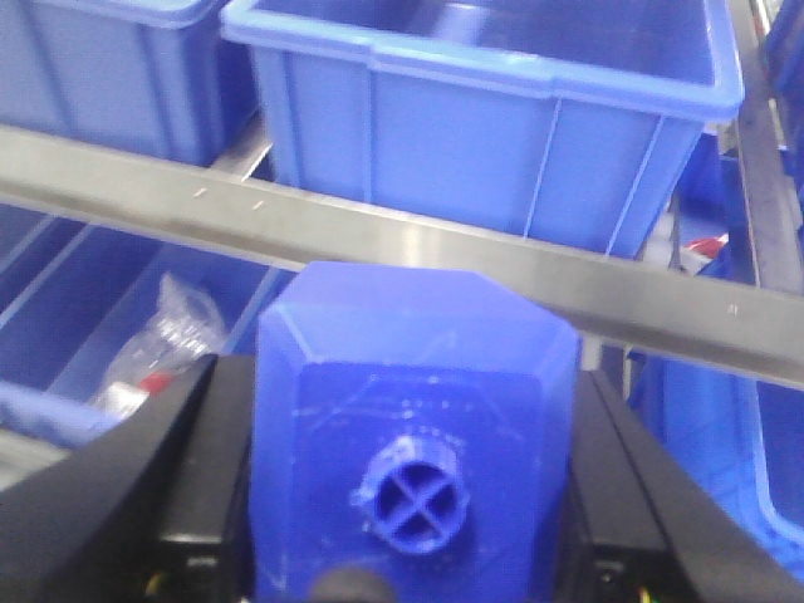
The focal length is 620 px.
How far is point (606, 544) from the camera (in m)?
0.073
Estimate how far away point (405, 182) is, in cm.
49.0
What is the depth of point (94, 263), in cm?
105.6
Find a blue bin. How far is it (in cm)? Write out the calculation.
Pixel: (545, 119)
Opposite edges: (270, 128), (701, 128)
Size in the image = 701 - 270 = 431 px
Real size: about 30.9 cm
Depth = focal length * real size / size in the image = 620 * 30.9 / 431 = 44.5 cm
